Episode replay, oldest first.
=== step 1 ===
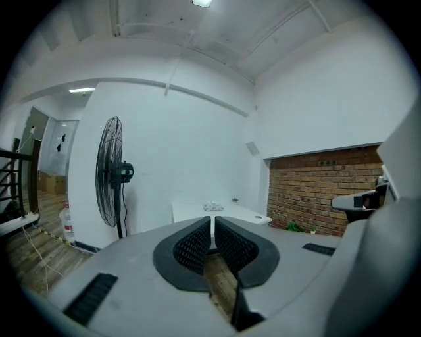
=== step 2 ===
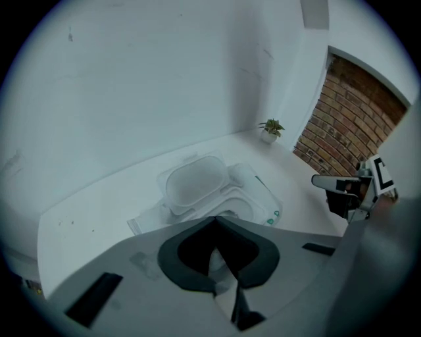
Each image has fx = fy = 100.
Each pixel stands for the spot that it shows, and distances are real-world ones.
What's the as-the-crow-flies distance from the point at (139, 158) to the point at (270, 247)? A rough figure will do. 0.24 metres
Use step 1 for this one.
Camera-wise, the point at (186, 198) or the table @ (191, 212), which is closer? the table @ (191, 212)
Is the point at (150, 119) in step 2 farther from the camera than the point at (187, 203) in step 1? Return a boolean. false
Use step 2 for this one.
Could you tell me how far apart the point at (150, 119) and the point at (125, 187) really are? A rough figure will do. 0.13 metres
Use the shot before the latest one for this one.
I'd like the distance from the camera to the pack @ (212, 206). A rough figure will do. 0.90 metres
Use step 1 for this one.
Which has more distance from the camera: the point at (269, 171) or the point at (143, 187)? the point at (269, 171)
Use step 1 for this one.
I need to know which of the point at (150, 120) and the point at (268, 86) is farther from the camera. the point at (268, 86)
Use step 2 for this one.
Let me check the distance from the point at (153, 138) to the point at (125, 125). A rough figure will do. 0.06 metres
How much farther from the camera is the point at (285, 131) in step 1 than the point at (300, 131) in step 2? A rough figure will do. 0.46 metres
